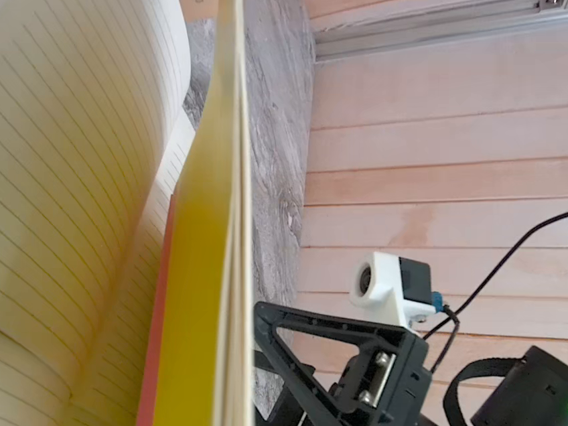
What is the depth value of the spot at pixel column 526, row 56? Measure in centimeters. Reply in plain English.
Somewhere near 73.8 cm.
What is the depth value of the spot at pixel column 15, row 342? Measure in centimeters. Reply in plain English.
Roughly 17.8 cm.
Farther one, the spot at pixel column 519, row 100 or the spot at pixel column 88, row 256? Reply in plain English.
Probably the spot at pixel column 519, row 100.
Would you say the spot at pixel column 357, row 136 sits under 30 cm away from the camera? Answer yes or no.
no
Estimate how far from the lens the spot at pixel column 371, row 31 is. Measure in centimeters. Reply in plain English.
Depth: 78.8 cm.
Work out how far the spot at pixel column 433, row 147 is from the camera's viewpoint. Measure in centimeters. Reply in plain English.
Somewhere near 72.8 cm.
